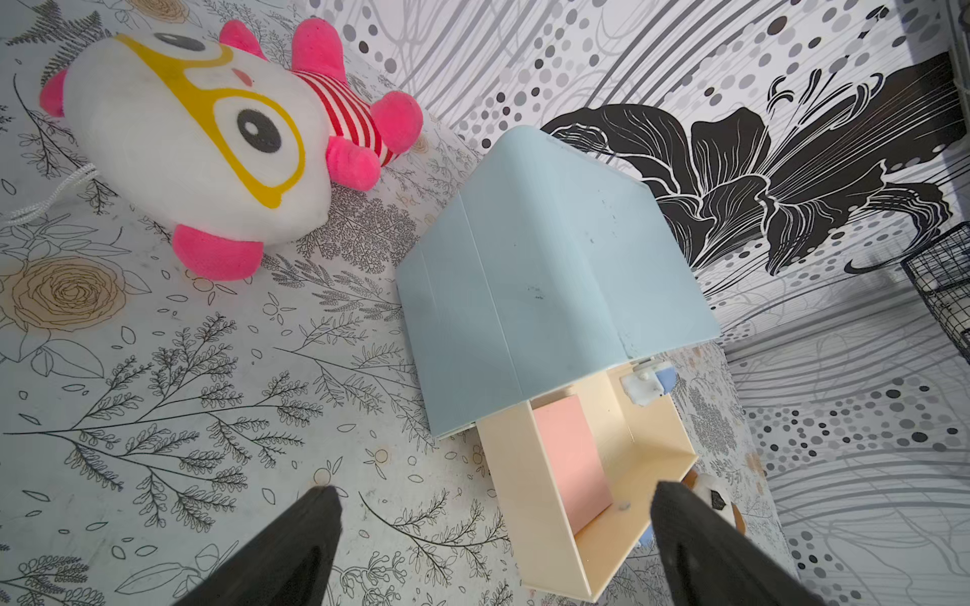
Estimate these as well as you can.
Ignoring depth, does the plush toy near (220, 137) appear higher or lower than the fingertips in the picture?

In the picture, the plush toy near (220, 137) appears higher than the fingertips.

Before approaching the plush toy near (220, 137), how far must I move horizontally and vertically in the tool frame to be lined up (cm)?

The gripper should go 13.7 cm to the left and 8.1 cm up.

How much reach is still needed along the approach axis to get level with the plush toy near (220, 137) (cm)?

Something like 12.8 cm.

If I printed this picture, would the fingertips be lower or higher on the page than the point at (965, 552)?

In the picture, the fingertips appear higher than the point at (965, 552).

